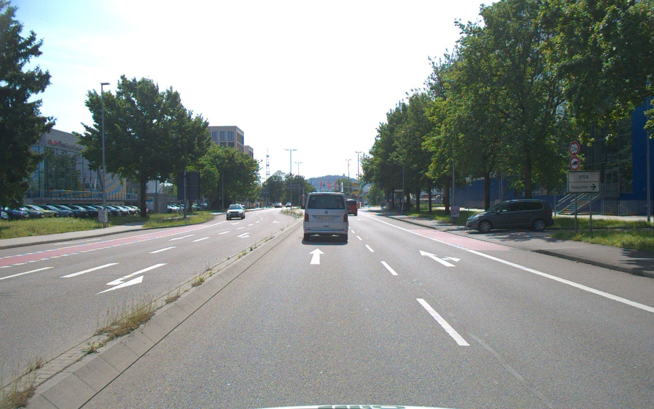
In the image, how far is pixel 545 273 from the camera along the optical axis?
12.7 m

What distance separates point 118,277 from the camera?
11.9 metres

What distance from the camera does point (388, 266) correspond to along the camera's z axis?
1392 centimetres

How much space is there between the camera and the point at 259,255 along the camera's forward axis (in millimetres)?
15521

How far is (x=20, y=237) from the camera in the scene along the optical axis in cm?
2947

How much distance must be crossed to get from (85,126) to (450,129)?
39287 millimetres

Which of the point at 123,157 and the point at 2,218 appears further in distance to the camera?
the point at 123,157

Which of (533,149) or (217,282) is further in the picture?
(533,149)

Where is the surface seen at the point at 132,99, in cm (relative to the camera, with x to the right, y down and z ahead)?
(-2128, -1034, 5858)

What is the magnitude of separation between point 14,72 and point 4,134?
333 cm

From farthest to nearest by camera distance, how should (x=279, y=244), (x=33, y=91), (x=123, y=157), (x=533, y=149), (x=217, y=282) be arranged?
(x=123, y=157), (x=533, y=149), (x=33, y=91), (x=279, y=244), (x=217, y=282)

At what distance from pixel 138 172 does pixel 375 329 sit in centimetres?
5487

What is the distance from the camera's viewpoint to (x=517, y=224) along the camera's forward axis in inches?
1173

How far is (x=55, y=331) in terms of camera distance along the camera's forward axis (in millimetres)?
6727

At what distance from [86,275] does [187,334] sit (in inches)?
280

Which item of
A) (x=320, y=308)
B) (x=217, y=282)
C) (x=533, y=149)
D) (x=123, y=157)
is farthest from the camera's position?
(x=123, y=157)

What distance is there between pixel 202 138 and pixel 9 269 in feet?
147

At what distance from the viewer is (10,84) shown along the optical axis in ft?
99.6

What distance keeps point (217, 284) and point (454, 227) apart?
28.4m

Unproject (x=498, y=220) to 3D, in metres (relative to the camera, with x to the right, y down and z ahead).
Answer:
(9.05, 0.98, 29.92)

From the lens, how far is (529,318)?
7607 millimetres

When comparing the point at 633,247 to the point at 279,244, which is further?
the point at 279,244

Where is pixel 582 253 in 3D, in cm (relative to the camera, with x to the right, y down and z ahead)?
(763, 151, 1674)
